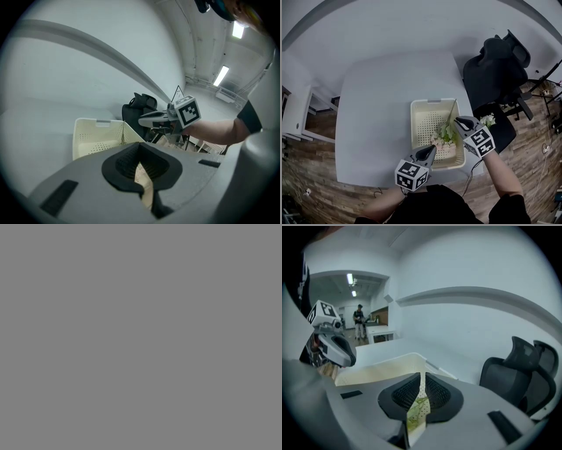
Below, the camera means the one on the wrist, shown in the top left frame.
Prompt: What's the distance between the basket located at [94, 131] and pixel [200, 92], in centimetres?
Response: 496.3 cm

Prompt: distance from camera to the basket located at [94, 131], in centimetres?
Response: 27.8 cm

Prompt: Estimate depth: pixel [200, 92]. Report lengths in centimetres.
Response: 311.2 cm

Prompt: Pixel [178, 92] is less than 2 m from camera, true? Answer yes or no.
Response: Yes

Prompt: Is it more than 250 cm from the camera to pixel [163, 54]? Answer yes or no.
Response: No

